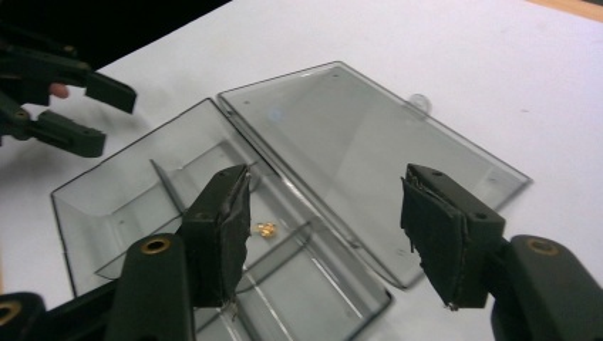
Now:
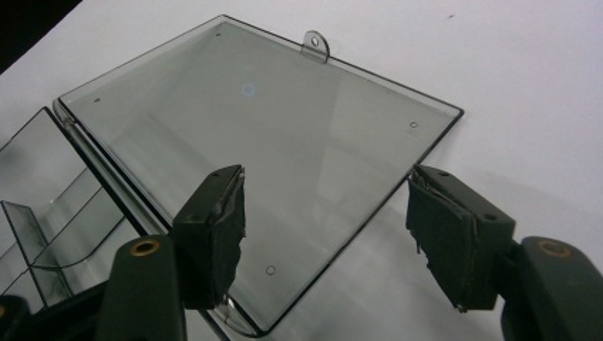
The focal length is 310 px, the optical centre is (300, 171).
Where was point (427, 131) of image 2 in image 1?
[501, 187]
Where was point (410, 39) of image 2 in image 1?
[492, 119]
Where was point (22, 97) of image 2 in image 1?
[145, 79]
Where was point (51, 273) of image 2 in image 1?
hidden
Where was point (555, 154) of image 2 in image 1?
[596, 224]
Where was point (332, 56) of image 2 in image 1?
[430, 116]
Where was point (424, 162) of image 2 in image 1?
[497, 209]
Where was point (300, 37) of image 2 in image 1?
[405, 96]
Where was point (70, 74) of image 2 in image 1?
[193, 72]
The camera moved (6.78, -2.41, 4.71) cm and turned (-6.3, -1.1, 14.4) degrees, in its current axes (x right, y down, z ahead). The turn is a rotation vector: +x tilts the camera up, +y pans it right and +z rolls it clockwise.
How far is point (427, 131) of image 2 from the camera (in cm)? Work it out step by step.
Match in image 1: (501, 187)
Lens distortion: small
With the camera's turn undone = (501, 187) rotated by (6.3, 1.1, -14.4) degrees = (505, 101)
Parallax in x = 505 - 427 = 78 px
Pixels from centre = 505 - 300 = 205 px
Depth = (focal length * move right - pixels from centre * move ahead) / parallax = (310 * 6.78 - 205 * 4.71) / 78 = (2101.8 - 965.55) / 78 = 1136.25 / 78 = 14.6 cm
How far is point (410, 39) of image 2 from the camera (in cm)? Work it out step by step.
Match in image 1: (492, 119)
Lens distortion: small
With the camera's turn undone = (492, 119) rotated by (6.3, 1.1, -14.4) degrees = (483, 33)
Parallax in x = 483 - 410 = 73 px
Pixels from centre = 483 - 300 = 183 px
Depth = (focal length * move right - pixels from centre * move ahead) / parallax = (310 * 6.78 - 183 * 4.71) / 73 = (2101.8 - 861.93) / 73 = 1239.87 / 73 = 17.0 cm
